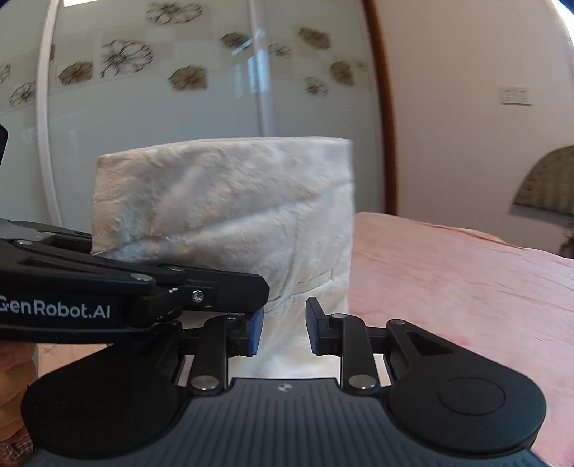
Q1. Between the spot at pixel (321, 100) and the spot at pixel (415, 238), what's closest to the camera?
A. the spot at pixel (415, 238) B. the spot at pixel (321, 100)
A1. A

Q2. Between the spot at pixel (483, 68) and the spot at pixel (365, 222), what's closest to the camera?
A. the spot at pixel (483, 68) B. the spot at pixel (365, 222)
A2. B

Q3. How far does the spot at pixel (447, 125) lie from the point of view of this shot?
A. 1179 mm B. 402 mm C. 689 mm
A3. A

Q4. Camera-to-spot at pixel (479, 198) range?
A. 1173 mm B. 1940 mm
A4. A

Q5. What depth would a depth sensor at the camera report for the spot at pixel (490, 175)?
A. 1086 mm B. 2325 mm
A5. A

